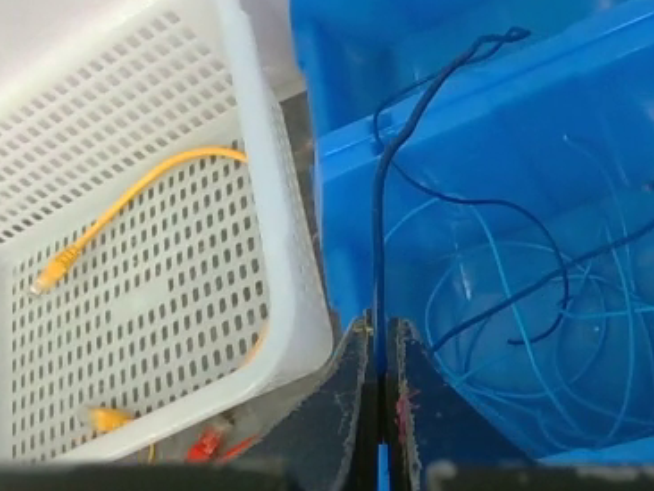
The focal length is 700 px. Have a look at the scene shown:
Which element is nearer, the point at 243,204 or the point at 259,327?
the point at 259,327

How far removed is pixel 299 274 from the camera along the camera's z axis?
305mm

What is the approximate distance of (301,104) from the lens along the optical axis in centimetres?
48.0

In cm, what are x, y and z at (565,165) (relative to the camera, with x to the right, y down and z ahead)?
(10.9, -3.7, 31.0)

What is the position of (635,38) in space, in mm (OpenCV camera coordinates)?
(113, -76, 245)

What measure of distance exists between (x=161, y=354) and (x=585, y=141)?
29.6cm

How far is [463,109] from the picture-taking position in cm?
27.4

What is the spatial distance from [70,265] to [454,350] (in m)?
0.289

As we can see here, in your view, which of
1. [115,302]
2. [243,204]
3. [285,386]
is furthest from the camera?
[115,302]

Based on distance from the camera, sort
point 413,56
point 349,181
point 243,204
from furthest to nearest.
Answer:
1. point 243,204
2. point 413,56
3. point 349,181

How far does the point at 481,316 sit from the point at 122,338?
251mm

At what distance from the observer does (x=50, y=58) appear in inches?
18.00

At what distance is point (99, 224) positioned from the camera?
0.518 metres

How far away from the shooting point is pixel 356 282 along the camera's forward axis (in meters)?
0.342

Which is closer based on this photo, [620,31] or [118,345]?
[620,31]

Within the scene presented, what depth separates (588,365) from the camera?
0.321 meters

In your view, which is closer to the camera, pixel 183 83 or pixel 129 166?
pixel 183 83

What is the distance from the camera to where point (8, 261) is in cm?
57.3

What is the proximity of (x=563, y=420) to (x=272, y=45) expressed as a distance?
0.302 metres

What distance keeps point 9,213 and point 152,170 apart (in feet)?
0.390

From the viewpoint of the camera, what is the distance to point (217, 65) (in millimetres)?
459

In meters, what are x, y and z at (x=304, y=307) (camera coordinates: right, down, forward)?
(-0.009, 0.027, 0.309)

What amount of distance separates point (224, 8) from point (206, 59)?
0.075m
